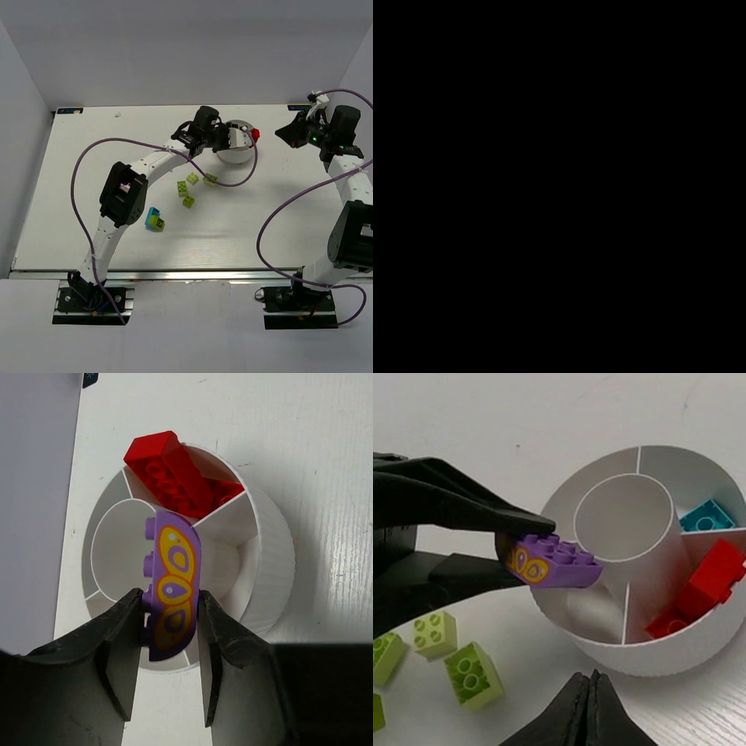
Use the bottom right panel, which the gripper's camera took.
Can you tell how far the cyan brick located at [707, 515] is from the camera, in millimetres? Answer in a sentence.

The range from the camera to the cyan brick located at [707, 515] is 365 millimetres.

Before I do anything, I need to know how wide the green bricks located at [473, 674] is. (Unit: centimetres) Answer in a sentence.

The width of the green bricks located at [473, 674] is 3.7 centimetres.

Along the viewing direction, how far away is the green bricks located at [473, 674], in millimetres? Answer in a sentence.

In this image, the depth of the green bricks located at [473, 674] is roughly 399 millimetres.

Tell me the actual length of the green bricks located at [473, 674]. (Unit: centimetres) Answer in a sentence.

The longest side of the green bricks located at [473, 674] is approximately 5.3 centimetres.

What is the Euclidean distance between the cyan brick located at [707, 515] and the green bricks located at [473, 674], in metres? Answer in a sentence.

distance from the cyan brick located at [707, 515] to the green bricks located at [473, 674] is roughly 0.222 metres

